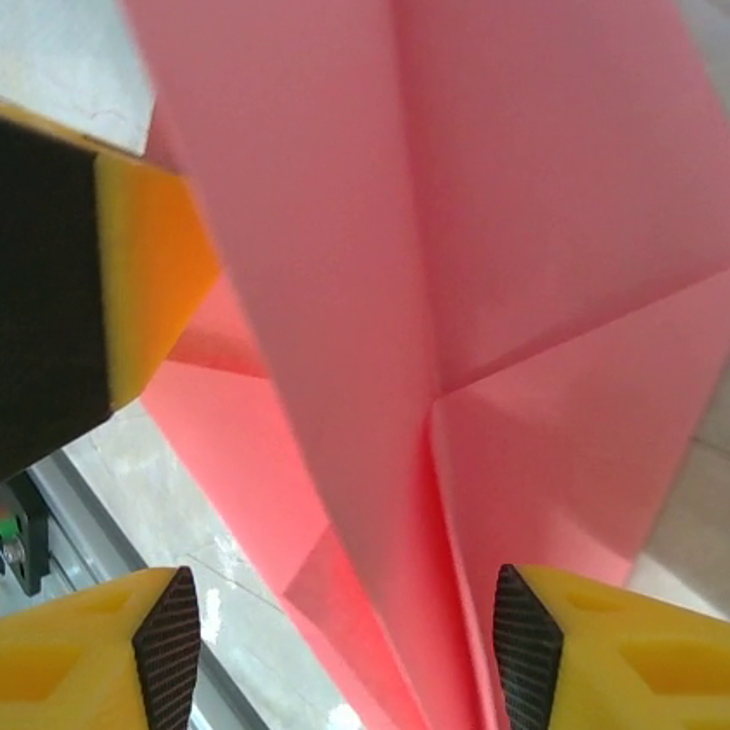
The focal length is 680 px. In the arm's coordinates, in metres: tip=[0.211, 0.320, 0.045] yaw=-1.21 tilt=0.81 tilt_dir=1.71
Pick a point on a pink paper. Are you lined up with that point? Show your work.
Pink paper: pixel (459, 151)
Going straight down, the gripper lands at: (497, 501)
Error right in the picture ≈ -0.009 m
Error up in the picture ≈ 0.058 m
Picture right, in the arm's axes = (cos(yaw), sin(yaw)) = (cos(-1.21), sin(-1.21)) = (0.353, -0.936)
Picture up, in the arm's axes = (-sin(yaw), cos(yaw)) = (0.936, 0.353)
Move = error right × picture right + error up × picture up = -0.009 × (0.353, -0.936) + 0.058 × (0.936, 0.353) = (0.051, 0.029) m
New position = tip + move = (0.211, 0.320) + (0.051, 0.029) = (0.262, 0.349) m
Length of the move = √(0.051² + 0.029²) = 0.059 m
Lined up (within 0.02 m)? 0.059 ≥ 0.02, so no
